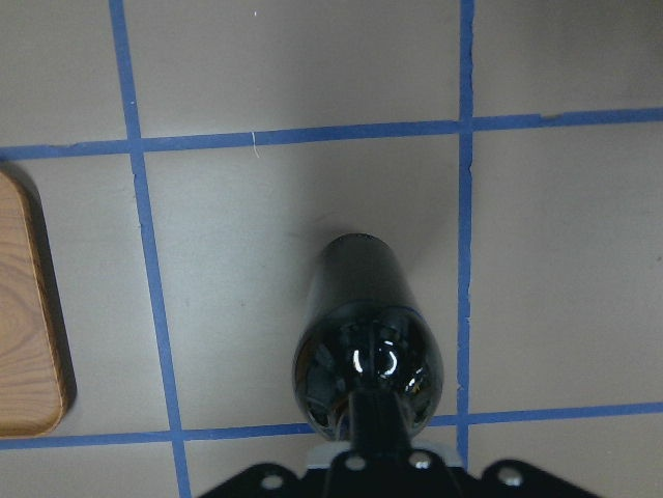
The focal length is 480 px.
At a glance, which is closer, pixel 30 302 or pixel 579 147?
pixel 579 147

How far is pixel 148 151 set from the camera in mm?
350

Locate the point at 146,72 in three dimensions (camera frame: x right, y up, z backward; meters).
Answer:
(-0.134, 0.124, -0.337)

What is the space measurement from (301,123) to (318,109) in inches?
0.62

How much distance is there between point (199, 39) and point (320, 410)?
0.27 meters

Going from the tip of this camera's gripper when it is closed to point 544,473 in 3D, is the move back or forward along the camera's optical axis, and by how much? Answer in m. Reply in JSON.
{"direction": "back", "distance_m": 0.052}

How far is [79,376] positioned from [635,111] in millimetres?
473

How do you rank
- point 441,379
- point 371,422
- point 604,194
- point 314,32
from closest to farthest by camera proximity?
1. point 371,422
2. point 441,379
3. point 314,32
4. point 604,194

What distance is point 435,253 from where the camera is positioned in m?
0.37

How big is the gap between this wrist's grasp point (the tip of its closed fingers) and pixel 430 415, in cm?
4.7

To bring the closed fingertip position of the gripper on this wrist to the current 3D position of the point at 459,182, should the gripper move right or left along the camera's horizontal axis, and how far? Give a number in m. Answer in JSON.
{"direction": "right", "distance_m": 0.080}

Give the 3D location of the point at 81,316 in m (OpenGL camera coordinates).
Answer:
(-0.201, -0.054, -0.378)

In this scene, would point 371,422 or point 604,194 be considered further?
point 604,194

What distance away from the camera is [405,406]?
0.579 ft

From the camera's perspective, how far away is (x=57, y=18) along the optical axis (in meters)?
0.33

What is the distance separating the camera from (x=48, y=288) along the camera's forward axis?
1.221 ft

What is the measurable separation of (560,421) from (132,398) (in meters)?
0.36

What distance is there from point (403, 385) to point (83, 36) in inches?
12.62

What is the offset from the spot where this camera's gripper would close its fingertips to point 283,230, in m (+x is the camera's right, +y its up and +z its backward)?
(-0.052, 0.072, -0.203)

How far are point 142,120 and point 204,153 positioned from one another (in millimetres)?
49

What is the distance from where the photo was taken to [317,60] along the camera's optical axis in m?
0.34

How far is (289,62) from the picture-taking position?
1.103 ft

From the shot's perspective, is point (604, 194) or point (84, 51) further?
point (604, 194)

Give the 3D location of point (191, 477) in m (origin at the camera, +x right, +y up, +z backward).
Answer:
(-0.125, -0.198, -0.412)

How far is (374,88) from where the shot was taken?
0.34 metres

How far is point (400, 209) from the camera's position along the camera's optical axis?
360mm

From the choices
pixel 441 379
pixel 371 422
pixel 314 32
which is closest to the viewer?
pixel 371 422
